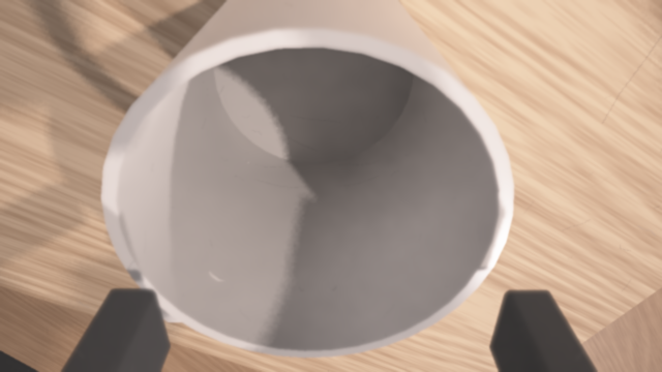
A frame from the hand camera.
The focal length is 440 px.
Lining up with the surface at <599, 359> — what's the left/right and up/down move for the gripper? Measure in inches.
7.4 inches right; 7.3 inches down
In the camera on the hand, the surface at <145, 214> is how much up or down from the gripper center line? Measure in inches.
0.5 inches up
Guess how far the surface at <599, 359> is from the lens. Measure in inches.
12.0 inches
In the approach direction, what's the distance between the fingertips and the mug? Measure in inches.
3.9 inches
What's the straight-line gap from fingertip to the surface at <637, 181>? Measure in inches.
7.9 inches
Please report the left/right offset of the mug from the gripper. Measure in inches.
0.4 inches left
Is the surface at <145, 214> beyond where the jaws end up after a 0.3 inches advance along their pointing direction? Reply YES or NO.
YES
